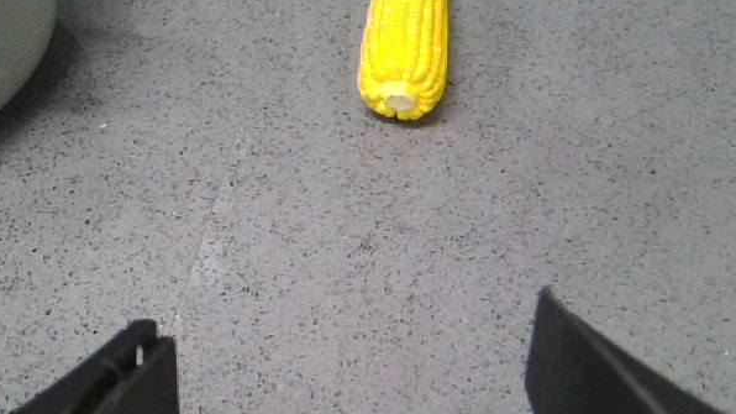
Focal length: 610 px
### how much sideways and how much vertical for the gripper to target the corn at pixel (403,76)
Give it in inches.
Shift 1.3 inches right and 0.5 inches up.

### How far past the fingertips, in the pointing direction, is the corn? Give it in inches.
About 9.5 inches, forward only.

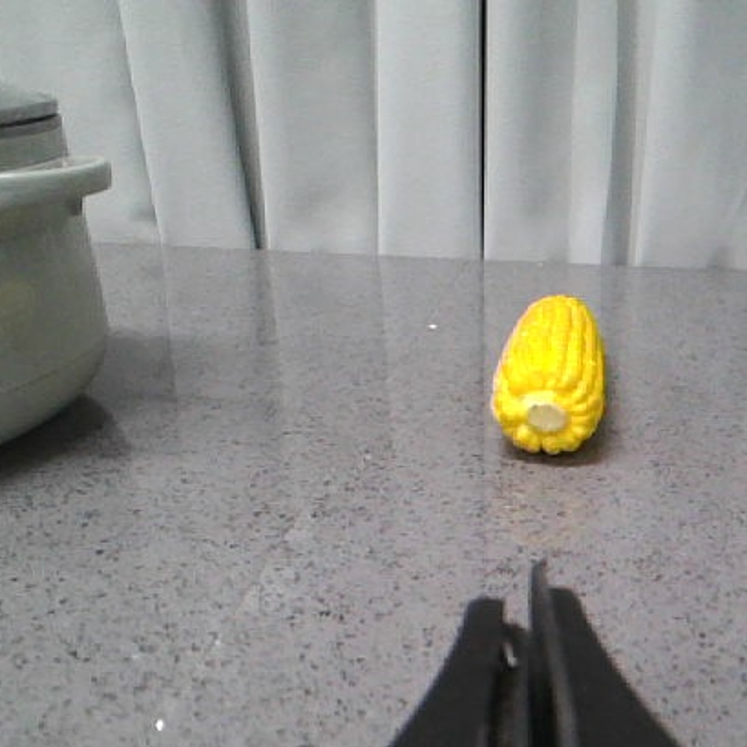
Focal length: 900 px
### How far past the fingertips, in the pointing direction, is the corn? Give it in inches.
About 10.8 inches, forward only.

